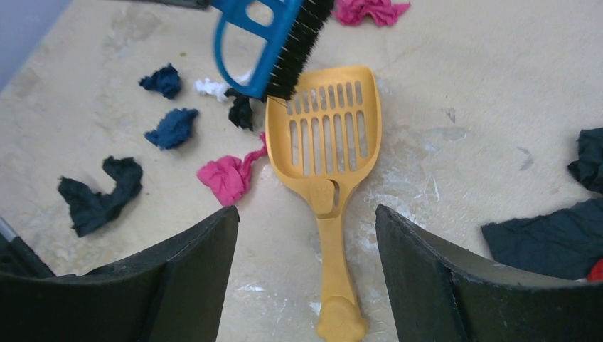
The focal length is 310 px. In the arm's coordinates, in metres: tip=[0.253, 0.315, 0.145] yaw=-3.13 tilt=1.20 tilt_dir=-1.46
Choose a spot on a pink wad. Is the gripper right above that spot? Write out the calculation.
Pink wad: at (226, 178)
Where the gripper would land: (340, 256)
Offset right in the image ~ -0.108 m
Offset up in the image ~ 0.077 m
Image right, in the arm's axes = (cos(yaw), sin(yaw)) = (cos(-3.13), sin(-3.13)) = (-1.000, -0.012)
Image up, in the arm's axes = (-sin(yaw), cos(yaw)) = (0.012, -1.000)
Move = offset right * image right + offset up * image up = -0.108 * (-1.000, -0.012) + 0.077 * (0.012, -1.000) = (0.109, -0.076) m
Goal = tip + move = (0.253, 0.315) + (0.109, -0.076) = (0.362, 0.239) m
Length of the move = sqrt(0.109**2 + (-0.076)**2) = 0.133 m
Lined up (within 0.02 m)? 0.133 >= 0.02, so no
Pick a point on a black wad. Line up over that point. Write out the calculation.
Black wad: at (96, 196)
Where the gripper would land: (340, 256)
Offset right in the image ~ -0.267 m
Offset up in the image ~ 0.072 m
Image right, in the arm's axes = (cos(yaw), sin(yaw)) = (cos(-3.13), sin(-3.13)) = (-1.000, -0.012)
Image up, in the arm's axes = (-sin(yaw), cos(yaw)) = (0.012, -1.000)
Move = offset right * image right + offset up * image up = -0.267 * (-1.000, -0.012) + 0.072 * (0.012, -1.000) = (0.268, -0.069) m
Goal = tip + move = (0.253, 0.315) + (0.268, -0.069) = (0.521, 0.246) m
Length of the move = sqrt(0.268**2 + (-0.069)**2) = 0.277 m
Lined up before moving (within 0.02 m)? 0.277 >= 0.02, so no
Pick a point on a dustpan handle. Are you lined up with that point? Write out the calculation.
Dustpan handle: at (335, 285)
Where the gripper would land: (340, 256)
Offset right in the image ~ -0.006 m
Offset up in the image ~ -0.021 m
Image right, in the arm's axes = (cos(yaw), sin(yaw)) = (cos(-3.13), sin(-3.13)) = (-1.000, -0.012)
Image up, in the arm's axes = (-sin(yaw), cos(yaw)) = (0.012, -1.000)
Move = offset right * image right + offset up * image up = -0.006 * (-1.000, -0.012) + (-0.021) * (0.012, -1.000) = (0.006, 0.021) m
Goal = tip + move = (0.253, 0.315) + (0.006, 0.021) = (0.259, 0.336) m
Length of the move = sqrt(0.006**2 + 0.021**2) = 0.022 m
Lined up (within 0.02 m)? 0.022 >= 0.02, so no
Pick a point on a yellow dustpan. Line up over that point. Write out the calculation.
Yellow dustpan: at (328, 153)
Where the gripper would land: (340, 256)
Offset right in the image ~ -0.010 m
Offset up in the image ~ 0.098 m
Image right, in the arm's axes = (cos(yaw), sin(yaw)) = (cos(-3.13), sin(-3.13)) = (-1.000, -0.012)
Image up, in the arm's axes = (-sin(yaw), cos(yaw)) = (0.012, -1.000)
Move = offset right * image right + offset up * image up = -0.010 * (-1.000, -0.012) + 0.098 * (0.012, -1.000) = (0.011, -0.098) m
Goal = tip + move = (0.253, 0.315) + (0.011, -0.098) = (0.264, 0.217) m
Length of the move = sqrt(0.011**2 + (-0.098)**2) = 0.099 m
Lined up before moving (within 0.02 m)? 0.099 >= 0.02, so no
